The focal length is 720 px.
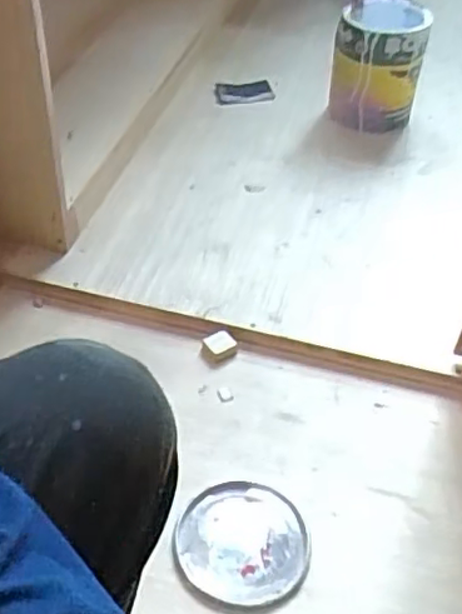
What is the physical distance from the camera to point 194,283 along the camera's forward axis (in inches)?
39.95

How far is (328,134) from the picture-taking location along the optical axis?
128.5cm

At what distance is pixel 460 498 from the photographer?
84.2cm

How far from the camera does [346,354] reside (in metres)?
0.969

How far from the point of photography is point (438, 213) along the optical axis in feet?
3.818

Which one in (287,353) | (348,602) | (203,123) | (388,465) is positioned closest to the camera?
(348,602)

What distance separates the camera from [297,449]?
0.879 metres

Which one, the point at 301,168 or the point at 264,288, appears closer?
the point at 264,288

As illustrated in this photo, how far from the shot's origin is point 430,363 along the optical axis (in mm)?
956

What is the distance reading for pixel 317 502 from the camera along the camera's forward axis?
0.840 metres

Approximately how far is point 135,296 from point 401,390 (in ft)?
1.243

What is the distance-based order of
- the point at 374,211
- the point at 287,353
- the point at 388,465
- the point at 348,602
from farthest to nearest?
the point at 374,211, the point at 287,353, the point at 388,465, the point at 348,602

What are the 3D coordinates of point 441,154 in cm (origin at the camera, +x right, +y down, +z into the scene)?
(36.3, -26.4, 126.4)

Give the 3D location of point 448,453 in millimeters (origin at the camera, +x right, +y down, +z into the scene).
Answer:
(260, 175, 881)

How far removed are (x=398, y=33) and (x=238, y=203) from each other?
0.393 metres

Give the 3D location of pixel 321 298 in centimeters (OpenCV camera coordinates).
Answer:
(12.4, -1.2, 100.4)

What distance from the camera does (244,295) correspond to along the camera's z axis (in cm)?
100.1

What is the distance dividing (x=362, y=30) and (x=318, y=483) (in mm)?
745

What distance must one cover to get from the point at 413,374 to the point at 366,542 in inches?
9.48

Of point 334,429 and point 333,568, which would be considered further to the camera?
point 334,429

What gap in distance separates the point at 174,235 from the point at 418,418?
16.90 inches

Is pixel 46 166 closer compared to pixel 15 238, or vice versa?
pixel 46 166

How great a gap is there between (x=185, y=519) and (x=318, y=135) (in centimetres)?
75.4
